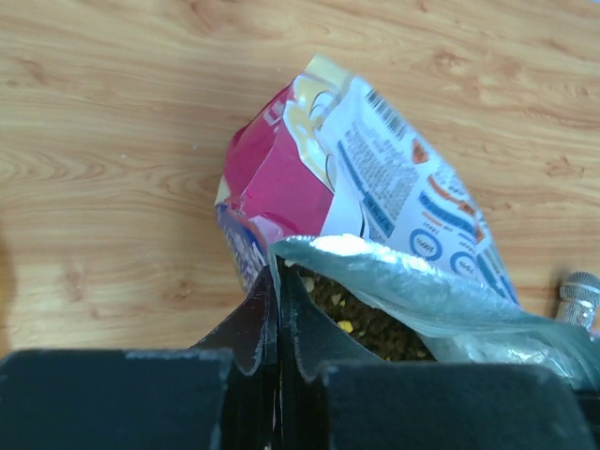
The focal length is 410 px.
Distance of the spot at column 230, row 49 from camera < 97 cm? Yes.
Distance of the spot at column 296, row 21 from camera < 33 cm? No.
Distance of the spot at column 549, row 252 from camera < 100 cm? Yes.
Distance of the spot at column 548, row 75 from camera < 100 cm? Yes.
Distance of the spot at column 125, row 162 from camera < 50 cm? Yes.
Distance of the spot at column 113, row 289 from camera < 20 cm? No.
